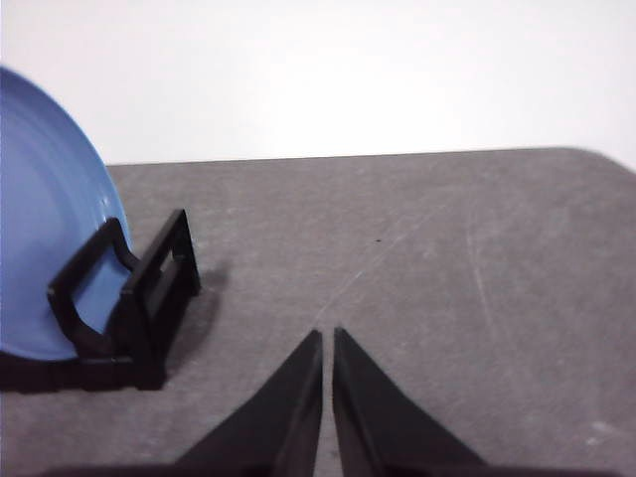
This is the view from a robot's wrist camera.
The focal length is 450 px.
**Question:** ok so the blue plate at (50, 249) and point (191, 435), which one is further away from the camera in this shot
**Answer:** The blue plate at (50, 249).

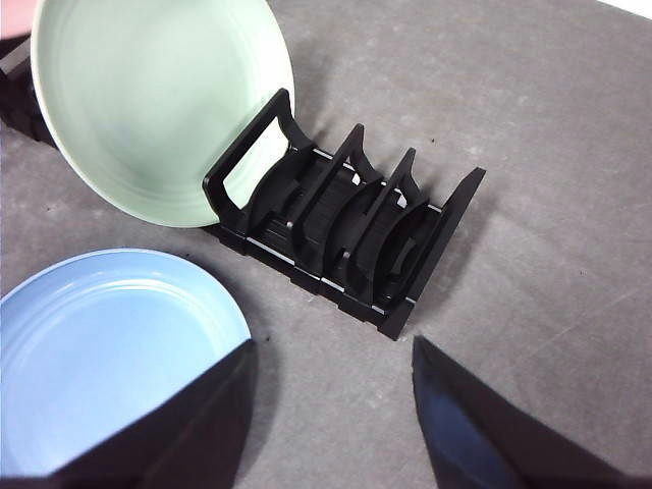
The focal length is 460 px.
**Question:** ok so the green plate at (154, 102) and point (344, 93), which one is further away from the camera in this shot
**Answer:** Point (344, 93).

